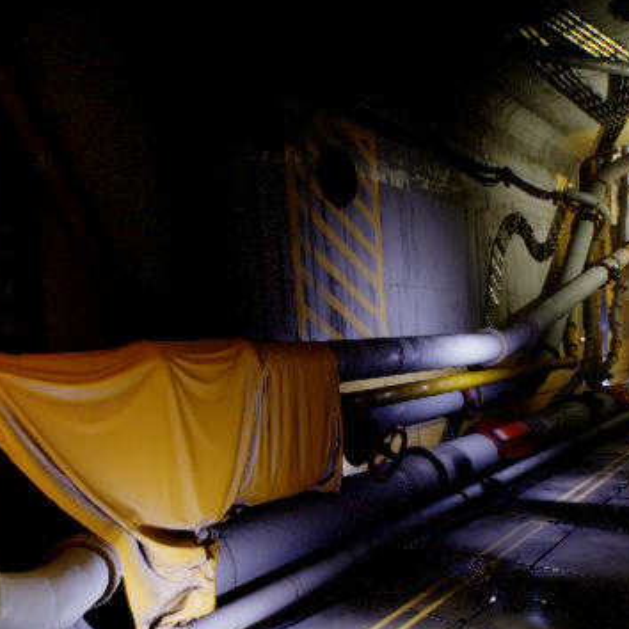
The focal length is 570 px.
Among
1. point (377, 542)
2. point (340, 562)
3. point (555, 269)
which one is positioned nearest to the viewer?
point (340, 562)

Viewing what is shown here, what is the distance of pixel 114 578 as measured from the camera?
333 centimetres

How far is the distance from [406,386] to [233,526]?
3285 mm

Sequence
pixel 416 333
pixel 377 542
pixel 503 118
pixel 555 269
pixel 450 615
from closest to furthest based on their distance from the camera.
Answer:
pixel 450 615
pixel 377 542
pixel 416 333
pixel 503 118
pixel 555 269

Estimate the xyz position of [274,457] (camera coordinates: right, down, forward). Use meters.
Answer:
(-0.39, 1.42, 5.41)

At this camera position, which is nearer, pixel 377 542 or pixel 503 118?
pixel 377 542

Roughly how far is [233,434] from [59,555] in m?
1.92

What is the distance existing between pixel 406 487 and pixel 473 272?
5856mm

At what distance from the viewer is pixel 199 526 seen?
4.56m

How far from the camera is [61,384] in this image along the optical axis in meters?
3.77

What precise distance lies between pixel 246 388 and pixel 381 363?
2.23 m

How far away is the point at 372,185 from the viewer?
30.2 feet

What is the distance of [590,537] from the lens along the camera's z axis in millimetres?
6090

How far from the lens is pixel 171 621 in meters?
3.85

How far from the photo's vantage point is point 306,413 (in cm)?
573

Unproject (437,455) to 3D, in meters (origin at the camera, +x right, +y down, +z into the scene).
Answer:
(1.70, 1.97, 7.61)

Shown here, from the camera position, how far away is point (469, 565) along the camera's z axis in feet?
18.1

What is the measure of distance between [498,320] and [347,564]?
26.8 ft

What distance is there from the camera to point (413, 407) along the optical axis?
321 inches

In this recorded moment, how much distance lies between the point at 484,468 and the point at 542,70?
23.9 ft

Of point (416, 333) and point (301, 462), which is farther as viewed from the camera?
point (416, 333)

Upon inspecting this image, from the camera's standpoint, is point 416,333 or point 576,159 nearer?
point 416,333

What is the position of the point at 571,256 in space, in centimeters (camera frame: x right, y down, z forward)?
(631, -130, 1442)
